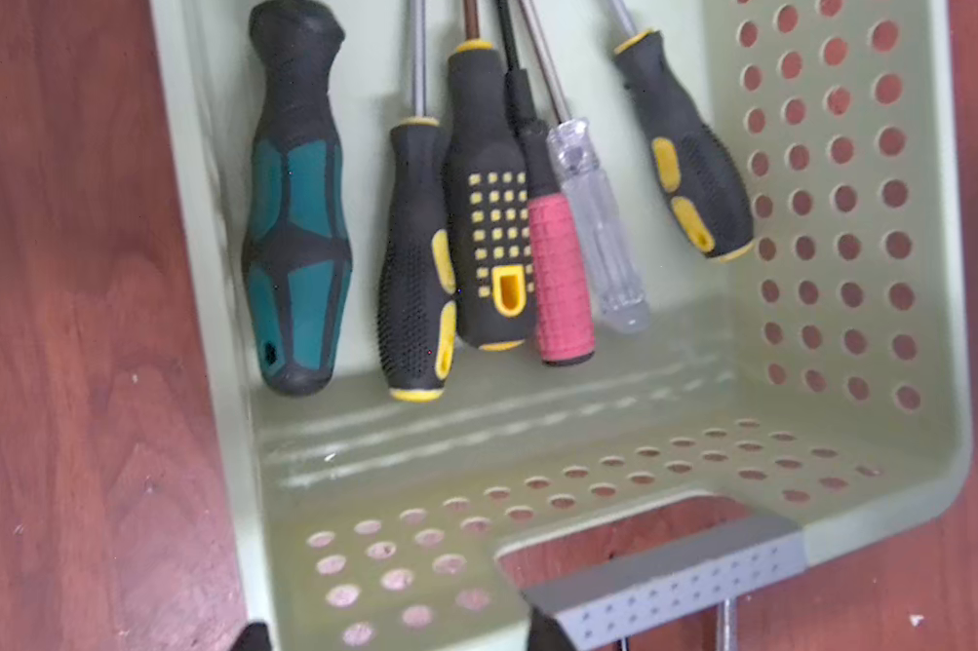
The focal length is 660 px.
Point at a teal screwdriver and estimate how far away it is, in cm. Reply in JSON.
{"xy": [293, 258], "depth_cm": 18.3}
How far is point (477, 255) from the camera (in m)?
0.209
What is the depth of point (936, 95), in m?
0.189
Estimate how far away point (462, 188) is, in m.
0.211
